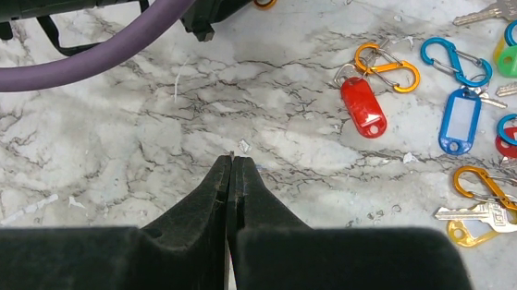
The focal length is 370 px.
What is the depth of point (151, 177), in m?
0.30
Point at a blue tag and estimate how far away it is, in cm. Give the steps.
Location: (463, 106)
Opposite edges: (452, 154), (468, 90)
Apparent size = √((468 − 452)² + (154 − 90)²) = 66 px
Physical size ≈ 4.8 cm
Distance from the camera = focal length × physical size / apparent size = 370 × 4.8 / 66 = 26.9 cm
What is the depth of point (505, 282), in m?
0.24
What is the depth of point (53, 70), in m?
0.11
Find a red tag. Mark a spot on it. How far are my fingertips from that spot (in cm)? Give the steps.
Where the fingertips would meet: pixel (233, 162), depth ≈ 14.9 cm
Red tag: pixel (358, 97), depth ≈ 27.4 cm
Forward = object depth − fingertip depth = 27.4 − 14.9 = 12.5 cm
Right of the fingertips ≈ 8.8 cm
Down from the fingertips ≈ -3.4 cm
Distance = √(forward² + right² + down²) = √(12.5² + 8.8² + (-3.4)²) = 15.7 cm
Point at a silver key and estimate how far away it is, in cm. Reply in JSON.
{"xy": [506, 7], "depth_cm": 26.4}
